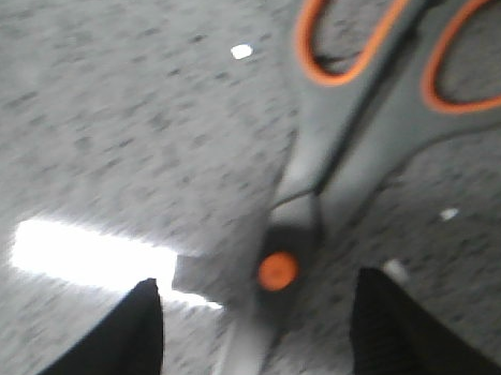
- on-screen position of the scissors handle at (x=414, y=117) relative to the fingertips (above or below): above
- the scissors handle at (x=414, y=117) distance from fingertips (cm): 7.0
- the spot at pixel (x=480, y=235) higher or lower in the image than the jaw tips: higher
